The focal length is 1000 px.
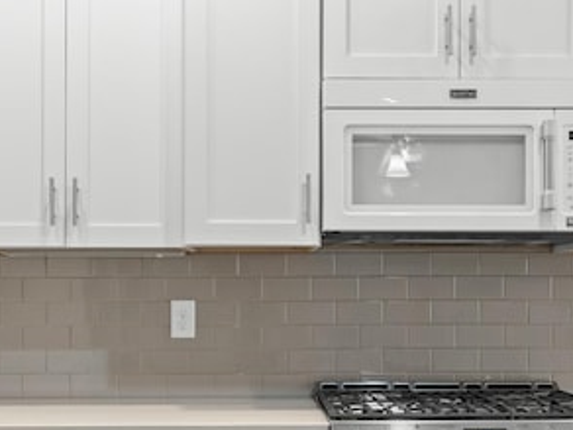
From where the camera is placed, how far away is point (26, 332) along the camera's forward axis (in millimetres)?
3134

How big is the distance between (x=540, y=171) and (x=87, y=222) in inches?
50.4

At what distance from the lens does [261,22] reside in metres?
2.80

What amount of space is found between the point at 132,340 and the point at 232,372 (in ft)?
1.10

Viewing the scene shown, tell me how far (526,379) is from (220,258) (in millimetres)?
1046

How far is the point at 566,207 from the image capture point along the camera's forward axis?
2.76 m

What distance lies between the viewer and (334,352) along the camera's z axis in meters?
3.15

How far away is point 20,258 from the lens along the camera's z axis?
10.3ft

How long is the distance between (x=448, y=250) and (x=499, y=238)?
0.92ft

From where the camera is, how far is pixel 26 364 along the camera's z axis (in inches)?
123

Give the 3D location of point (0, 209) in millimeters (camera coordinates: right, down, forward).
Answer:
(-815, -16, 2833)

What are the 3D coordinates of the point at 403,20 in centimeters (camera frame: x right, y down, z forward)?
(32, -53, 280)

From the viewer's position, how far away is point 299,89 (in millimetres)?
2784

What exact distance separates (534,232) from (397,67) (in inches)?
23.5

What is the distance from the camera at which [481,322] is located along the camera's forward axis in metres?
3.17

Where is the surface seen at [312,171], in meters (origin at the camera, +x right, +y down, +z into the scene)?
(0.07, -0.12, 2.77)

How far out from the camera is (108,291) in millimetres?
3157

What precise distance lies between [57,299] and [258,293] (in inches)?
25.1
